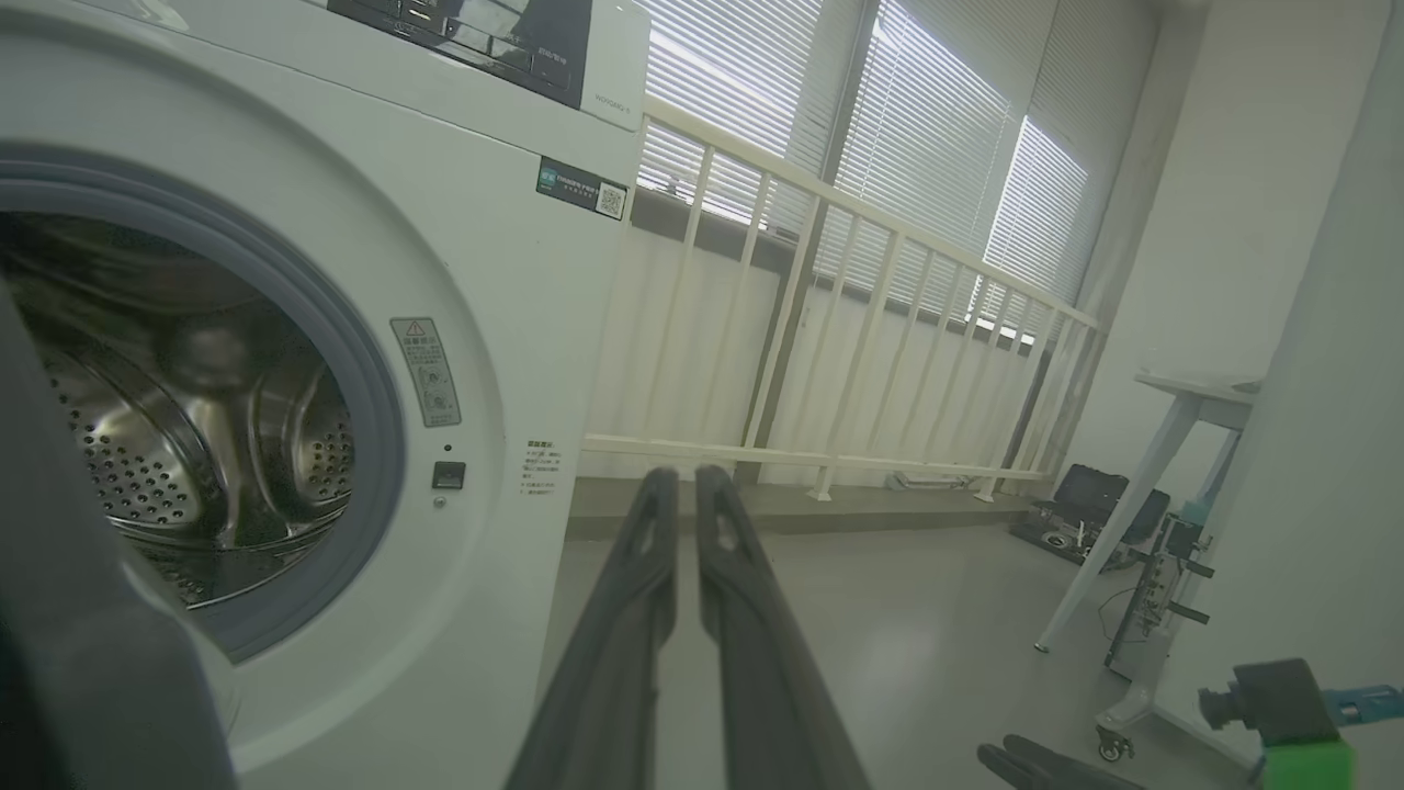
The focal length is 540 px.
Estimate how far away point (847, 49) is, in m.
1.61
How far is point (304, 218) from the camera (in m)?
0.32
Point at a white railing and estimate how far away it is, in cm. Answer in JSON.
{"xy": [1065, 325], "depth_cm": 239.7}
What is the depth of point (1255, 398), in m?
1.01
